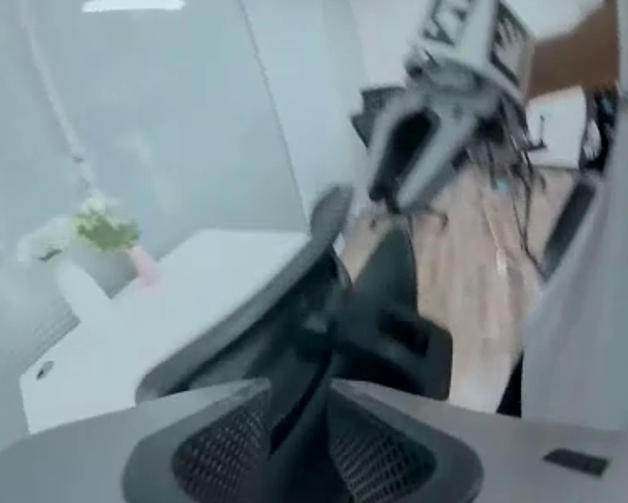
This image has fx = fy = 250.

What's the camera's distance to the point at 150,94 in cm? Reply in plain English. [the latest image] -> Looks like 71.9 cm.
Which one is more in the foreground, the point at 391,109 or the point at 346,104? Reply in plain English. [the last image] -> Looks like the point at 391,109.
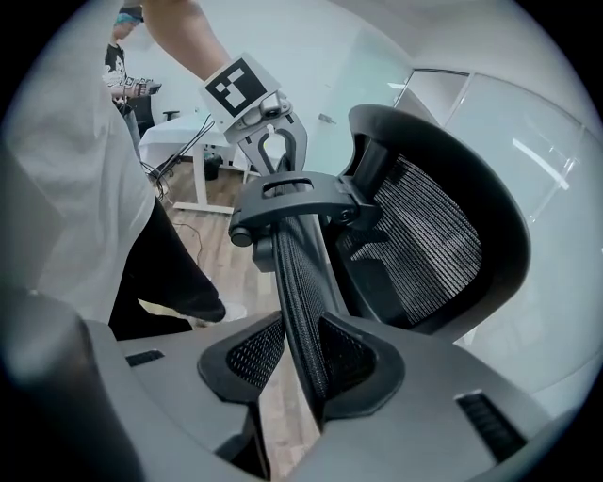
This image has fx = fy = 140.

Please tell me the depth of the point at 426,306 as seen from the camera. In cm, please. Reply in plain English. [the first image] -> Estimated at 133.4 cm.
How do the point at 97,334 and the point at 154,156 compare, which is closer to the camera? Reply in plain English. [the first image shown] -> The point at 97,334 is nearer the lens.
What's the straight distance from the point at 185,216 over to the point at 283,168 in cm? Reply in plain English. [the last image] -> Looks like 123.7 cm.
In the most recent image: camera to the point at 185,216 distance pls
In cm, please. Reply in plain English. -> The camera is 100.2 cm from the point at 185,216.
